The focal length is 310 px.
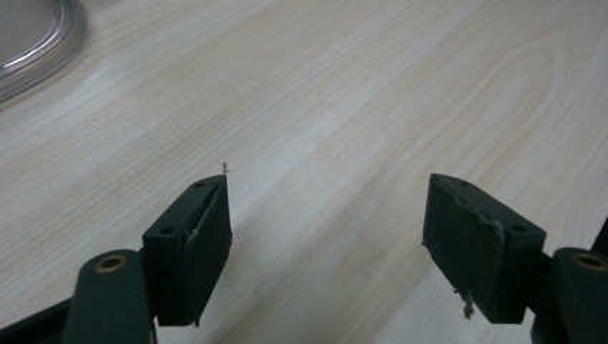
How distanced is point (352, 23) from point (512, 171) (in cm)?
11.2

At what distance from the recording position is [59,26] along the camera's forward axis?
147mm

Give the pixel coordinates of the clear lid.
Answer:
(35,43)

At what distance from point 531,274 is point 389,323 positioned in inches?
2.15

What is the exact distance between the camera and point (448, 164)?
13.7cm

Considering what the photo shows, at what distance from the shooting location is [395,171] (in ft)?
0.438

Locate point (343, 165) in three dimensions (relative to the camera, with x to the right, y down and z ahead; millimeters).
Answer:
(17, -2, 132)

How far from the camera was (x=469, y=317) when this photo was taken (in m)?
0.106

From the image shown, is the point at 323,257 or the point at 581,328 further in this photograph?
the point at 323,257

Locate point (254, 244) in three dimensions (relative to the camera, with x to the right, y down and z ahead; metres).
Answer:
(-0.018, 0.027, 0.114)

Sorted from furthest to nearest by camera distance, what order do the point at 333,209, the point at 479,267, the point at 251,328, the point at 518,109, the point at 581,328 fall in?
1. the point at 518,109
2. the point at 333,209
3. the point at 251,328
4. the point at 479,267
5. the point at 581,328

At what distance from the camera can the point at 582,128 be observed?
0.154 m

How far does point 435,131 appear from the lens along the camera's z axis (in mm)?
145

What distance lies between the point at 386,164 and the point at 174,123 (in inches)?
3.69

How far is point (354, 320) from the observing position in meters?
0.105

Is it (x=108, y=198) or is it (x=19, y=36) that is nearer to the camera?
(x=108, y=198)

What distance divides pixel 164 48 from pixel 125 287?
13.3cm

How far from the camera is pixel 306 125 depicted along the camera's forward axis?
140mm
